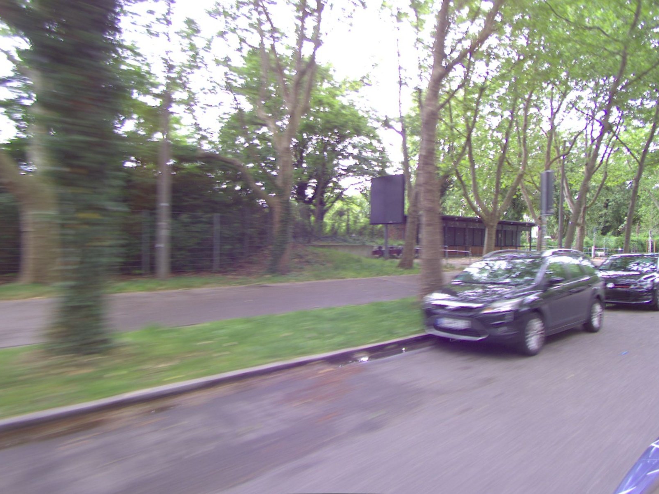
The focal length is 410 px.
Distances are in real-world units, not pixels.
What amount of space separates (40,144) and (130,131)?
0.94 metres

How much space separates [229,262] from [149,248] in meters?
3.35

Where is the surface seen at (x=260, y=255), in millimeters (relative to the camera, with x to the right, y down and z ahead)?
(-3147, 383, 18754)

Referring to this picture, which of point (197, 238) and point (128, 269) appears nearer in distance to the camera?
point (128, 269)

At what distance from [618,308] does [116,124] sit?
38.2 feet

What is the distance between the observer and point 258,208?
62.1ft

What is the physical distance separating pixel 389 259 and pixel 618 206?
199 feet

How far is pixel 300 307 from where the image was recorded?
8869 millimetres

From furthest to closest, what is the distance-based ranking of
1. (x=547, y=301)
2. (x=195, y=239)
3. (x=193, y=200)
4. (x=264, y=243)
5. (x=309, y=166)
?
(x=309, y=166) → (x=264, y=243) → (x=193, y=200) → (x=195, y=239) → (x=547, y=301)

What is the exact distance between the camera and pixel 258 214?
19112 millimetres

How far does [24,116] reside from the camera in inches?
184

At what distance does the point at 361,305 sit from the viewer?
9.47 metres

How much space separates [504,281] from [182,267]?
12.1m

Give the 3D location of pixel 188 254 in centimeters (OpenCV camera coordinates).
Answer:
(-541, 28, 1571)

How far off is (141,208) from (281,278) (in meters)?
6.11

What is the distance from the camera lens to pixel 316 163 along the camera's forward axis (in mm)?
27755

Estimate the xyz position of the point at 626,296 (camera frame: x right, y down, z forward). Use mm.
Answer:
(7579, 1204, 10328)

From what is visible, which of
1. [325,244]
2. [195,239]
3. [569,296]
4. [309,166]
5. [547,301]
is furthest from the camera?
[309,166]

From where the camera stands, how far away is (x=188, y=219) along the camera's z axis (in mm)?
17350

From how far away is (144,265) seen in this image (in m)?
13.9

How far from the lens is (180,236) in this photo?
600 inches

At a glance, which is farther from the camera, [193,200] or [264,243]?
[264,243]

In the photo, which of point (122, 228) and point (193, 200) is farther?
point (193, 200)
